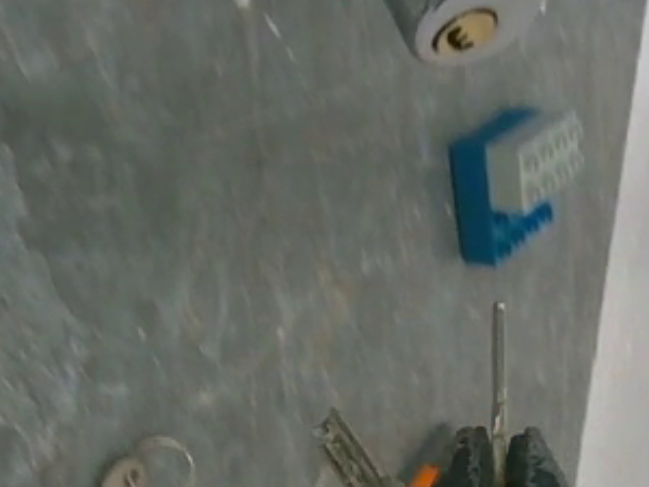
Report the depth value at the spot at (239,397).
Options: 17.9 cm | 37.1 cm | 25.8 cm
37.1 cm
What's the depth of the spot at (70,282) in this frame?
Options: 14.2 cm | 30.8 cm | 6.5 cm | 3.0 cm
30.8 cm
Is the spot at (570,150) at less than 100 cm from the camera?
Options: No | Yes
Yes
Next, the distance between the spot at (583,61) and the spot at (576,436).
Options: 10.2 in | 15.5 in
10.2 in
